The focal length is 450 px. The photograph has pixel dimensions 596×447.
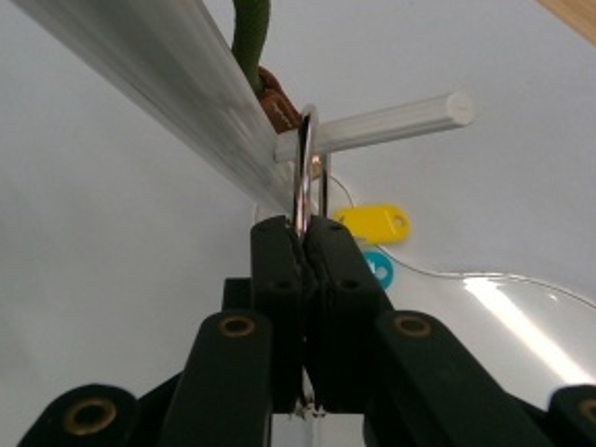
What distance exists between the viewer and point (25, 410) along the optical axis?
27.1cm

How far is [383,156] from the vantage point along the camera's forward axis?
0.259m

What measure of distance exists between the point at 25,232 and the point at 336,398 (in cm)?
28.3

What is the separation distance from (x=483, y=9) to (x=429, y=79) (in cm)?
4.9

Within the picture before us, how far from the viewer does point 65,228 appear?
0.285 meters

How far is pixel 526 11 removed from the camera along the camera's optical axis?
25.7 centimetres

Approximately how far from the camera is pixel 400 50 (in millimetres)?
266

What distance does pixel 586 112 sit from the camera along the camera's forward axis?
245 mm

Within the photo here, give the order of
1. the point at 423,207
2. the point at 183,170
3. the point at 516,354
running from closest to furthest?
the point at 516,354
the point at 423,207
the point at 183,170

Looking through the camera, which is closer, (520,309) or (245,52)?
(245,52)

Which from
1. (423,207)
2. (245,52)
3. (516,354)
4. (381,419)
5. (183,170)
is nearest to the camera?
(381,419)

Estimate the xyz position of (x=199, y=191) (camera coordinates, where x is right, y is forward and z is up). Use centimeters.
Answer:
(-6.1, 27.3, 2.0)

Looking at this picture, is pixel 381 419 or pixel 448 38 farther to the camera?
pixel 448 38

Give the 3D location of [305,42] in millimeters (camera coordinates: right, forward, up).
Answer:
(4, 276, 110)

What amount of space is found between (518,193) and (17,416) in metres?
0.327

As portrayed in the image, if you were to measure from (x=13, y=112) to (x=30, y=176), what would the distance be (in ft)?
0.170

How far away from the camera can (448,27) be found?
0.263 metres

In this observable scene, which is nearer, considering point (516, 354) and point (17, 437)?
point (516, 354)

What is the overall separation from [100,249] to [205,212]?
2.95 inches

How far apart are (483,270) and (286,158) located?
0.175 metres

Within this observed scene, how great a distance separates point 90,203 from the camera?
0.284m

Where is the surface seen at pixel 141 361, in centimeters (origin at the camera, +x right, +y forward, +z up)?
(-9.4, 26.3, -8.3)

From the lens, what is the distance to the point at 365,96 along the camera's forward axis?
10.44 inches
